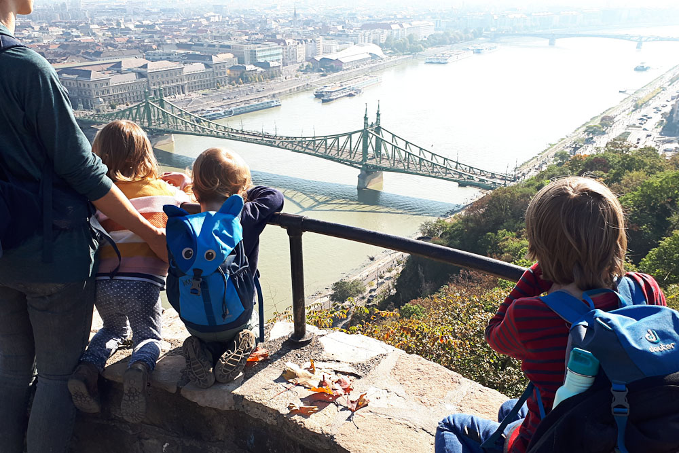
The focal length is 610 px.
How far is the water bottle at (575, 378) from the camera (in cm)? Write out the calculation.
Edge pixels: (575, 348), (553, 409)
Actual size ≈ 6.6 cm
Apparent size = sqrt((575 - 553)^2 + (409 - 348)^2) = 65 px
Depth = focal length * actual size / apparent size = 610 * 6.6 / 65 = 61.9 cm
